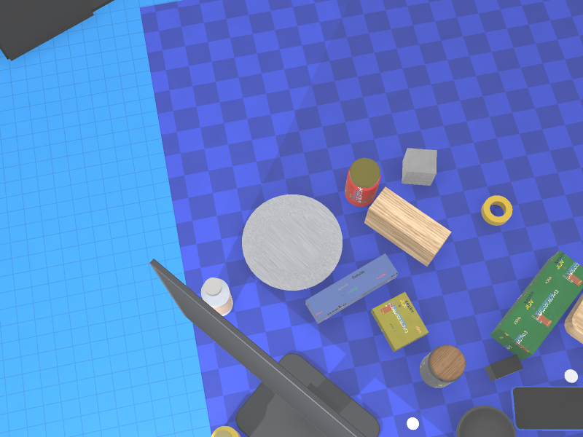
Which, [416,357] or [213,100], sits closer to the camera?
[416,357]

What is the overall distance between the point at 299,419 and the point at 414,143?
1.938 feet

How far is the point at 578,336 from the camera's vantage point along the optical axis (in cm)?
136.6

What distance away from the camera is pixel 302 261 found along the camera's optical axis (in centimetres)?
142.7

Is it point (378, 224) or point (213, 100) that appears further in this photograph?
point (213, 100)

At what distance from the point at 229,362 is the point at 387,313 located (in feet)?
0.999

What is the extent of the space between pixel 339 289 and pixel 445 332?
0.706ft

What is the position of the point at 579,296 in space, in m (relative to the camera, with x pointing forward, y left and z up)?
(1.411, -0.546, -0.148)

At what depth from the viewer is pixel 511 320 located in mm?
1326

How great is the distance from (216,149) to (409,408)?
627mm

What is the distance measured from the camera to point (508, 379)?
1360mm

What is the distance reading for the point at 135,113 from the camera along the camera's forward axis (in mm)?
2519

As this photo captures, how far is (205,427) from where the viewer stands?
2188 millimetres

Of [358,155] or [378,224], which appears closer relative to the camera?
[378,224]

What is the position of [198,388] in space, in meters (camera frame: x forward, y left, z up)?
(2.224, 0.277, -0.508)

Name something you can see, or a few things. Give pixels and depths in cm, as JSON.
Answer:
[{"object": "coin", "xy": [570, 376], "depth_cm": 136.0}, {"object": "box", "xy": [399, 321], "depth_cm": 136.7}]

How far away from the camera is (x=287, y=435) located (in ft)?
4.324

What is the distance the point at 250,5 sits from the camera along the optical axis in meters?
1.619
